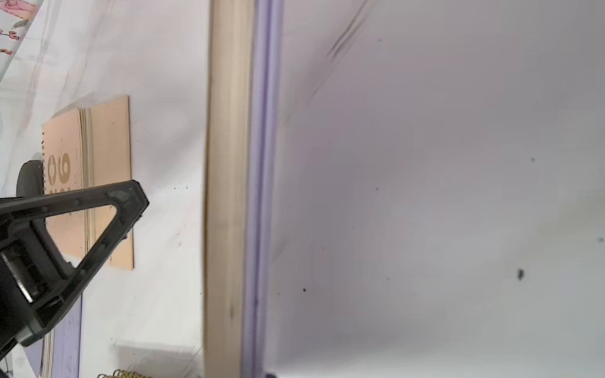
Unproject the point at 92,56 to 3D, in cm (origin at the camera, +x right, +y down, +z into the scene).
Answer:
(-22.5, -13.3, 38.6)

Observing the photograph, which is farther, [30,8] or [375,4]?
[30,8]

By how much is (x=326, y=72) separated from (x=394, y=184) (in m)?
0.07

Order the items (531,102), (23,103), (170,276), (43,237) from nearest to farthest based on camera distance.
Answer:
(531,102), (43,237), (170,276), (23,103)

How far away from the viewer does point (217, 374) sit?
2.79 inches

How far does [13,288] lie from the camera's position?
16.5 cm

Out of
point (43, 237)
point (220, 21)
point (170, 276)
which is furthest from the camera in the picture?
point (170, 276)

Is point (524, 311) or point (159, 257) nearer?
point (524, 311)

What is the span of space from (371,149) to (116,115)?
0.26 meters

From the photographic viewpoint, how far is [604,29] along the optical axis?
15.0 centimetres

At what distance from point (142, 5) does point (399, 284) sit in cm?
29.4

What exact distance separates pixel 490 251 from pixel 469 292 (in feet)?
0.06

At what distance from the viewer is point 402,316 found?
193 millimetres

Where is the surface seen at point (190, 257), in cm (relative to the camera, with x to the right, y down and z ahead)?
(-8.6, 4.8, 28.9)

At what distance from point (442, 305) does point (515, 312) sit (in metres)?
0.03

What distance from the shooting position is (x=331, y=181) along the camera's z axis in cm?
21.3

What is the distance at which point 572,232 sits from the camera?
157 mm

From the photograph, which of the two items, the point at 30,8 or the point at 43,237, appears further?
the point at 30,8

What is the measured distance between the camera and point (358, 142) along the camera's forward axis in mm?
203

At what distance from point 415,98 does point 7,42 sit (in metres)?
0.73

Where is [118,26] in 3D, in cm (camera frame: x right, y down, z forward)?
(-17.6, -14.6, 35.1)

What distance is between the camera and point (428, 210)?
0.606 feet

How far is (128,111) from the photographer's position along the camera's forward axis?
34.0cm
